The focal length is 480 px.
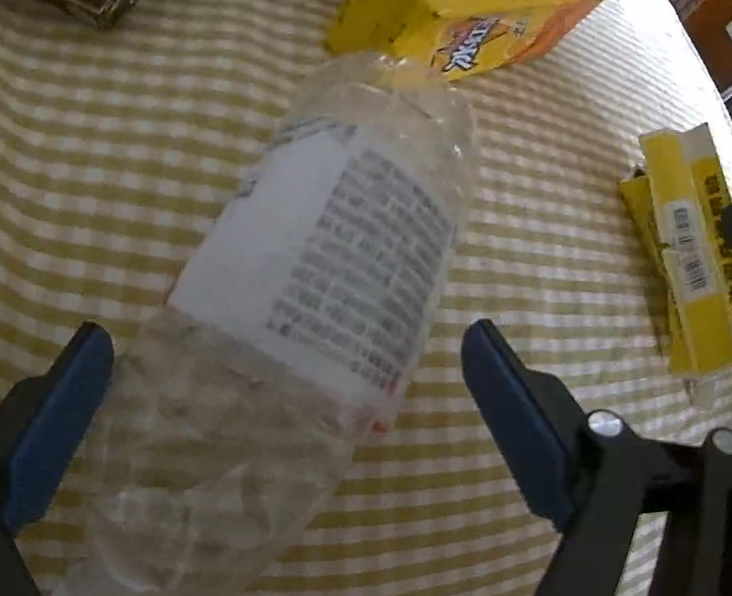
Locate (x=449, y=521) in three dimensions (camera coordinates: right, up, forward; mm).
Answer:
(30, -77, 151)

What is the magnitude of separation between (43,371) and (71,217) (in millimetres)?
48

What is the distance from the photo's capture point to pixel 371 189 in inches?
4.15

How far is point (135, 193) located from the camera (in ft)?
0.443

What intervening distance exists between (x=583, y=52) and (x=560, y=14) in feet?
0.360

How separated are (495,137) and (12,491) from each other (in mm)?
214

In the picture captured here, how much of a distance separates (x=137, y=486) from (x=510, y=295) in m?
0.146

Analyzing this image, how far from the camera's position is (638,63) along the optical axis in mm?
306

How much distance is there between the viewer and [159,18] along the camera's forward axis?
0.153 metres

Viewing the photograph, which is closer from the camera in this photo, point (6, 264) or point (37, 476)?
point (37, 476)

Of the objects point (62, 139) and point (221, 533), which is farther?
point (62, 139)

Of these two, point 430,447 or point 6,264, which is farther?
point 430,447

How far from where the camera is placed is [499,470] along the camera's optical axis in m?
0.164

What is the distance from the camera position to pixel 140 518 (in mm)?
89

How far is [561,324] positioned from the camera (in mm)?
192

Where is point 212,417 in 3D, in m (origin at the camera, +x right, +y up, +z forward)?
(-0.030, -0.026, 0.095)

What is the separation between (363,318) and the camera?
3.98 inches

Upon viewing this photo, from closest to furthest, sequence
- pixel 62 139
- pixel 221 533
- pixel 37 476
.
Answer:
pixel 37 476 < pixel 221 533 < pixel 62 139

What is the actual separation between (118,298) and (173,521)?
68 millimetres

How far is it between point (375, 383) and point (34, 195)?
114 mm

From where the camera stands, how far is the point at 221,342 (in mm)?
94

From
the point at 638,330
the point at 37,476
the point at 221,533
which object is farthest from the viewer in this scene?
the point at 638,330

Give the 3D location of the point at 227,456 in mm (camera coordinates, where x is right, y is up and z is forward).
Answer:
(-28, -34, 96)
